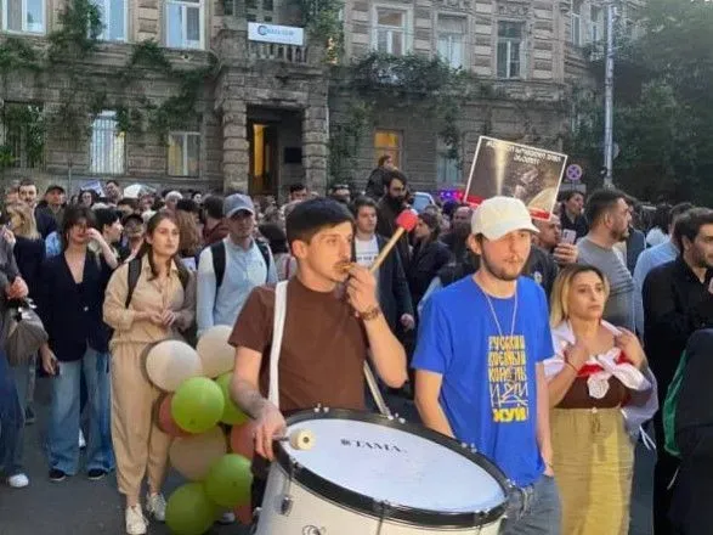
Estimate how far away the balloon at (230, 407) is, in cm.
509.0
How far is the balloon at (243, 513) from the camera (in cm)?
490.2
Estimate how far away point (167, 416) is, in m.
5.33
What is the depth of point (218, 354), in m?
5.29
